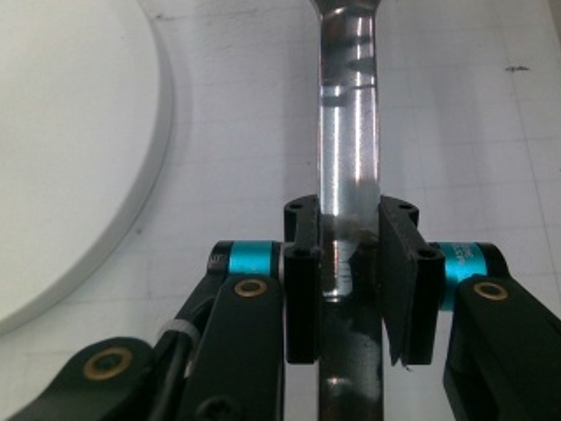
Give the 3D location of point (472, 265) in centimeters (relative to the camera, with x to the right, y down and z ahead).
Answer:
(3.7, 1.1, 7.0)

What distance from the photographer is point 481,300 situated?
63 mm

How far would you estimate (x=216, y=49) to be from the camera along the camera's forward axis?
0.188 meters

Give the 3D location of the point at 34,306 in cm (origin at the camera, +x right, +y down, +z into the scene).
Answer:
(-9.5, 3.7, 15.5)

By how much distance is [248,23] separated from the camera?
0.190 m

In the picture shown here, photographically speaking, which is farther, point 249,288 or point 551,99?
point 551,99

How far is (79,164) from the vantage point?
0.544ft

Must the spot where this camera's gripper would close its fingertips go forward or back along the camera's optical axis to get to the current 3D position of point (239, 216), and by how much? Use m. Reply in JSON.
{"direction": "forward", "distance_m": 0.052}

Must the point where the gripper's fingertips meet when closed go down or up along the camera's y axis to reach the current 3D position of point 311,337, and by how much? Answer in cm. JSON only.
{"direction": "down", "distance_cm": 1.7}

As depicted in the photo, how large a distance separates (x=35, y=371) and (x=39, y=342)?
11 mm

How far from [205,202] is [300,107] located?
0.199 ft

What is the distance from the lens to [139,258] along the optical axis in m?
0.165

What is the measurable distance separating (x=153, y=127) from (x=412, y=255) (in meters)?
0.133

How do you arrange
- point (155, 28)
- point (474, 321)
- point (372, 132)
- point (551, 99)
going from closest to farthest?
1. point (474, 321)
2. point (372, 132)
3. point (551, 99)
4. point (155, 28)

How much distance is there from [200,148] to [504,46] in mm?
151

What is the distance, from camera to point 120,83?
174mm

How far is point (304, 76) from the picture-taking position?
179 mm

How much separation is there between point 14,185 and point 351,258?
0.489ft

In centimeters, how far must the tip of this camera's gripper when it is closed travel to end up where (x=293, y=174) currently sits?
6.1

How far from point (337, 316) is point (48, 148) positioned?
14.7 cm

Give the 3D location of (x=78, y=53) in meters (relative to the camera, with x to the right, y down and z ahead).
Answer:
(-0.092, -0.072, 0.181)

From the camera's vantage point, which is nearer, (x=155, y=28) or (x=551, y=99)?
(x=551, y=99)

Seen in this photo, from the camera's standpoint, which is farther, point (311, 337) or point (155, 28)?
point (155, 28)

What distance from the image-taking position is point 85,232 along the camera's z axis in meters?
0.157

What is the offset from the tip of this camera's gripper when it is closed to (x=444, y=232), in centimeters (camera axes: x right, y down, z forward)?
(5.0, 0.2, 4.1)

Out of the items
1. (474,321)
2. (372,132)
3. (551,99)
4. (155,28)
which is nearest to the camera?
(474,321)

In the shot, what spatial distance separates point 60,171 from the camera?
16.6 centimetres
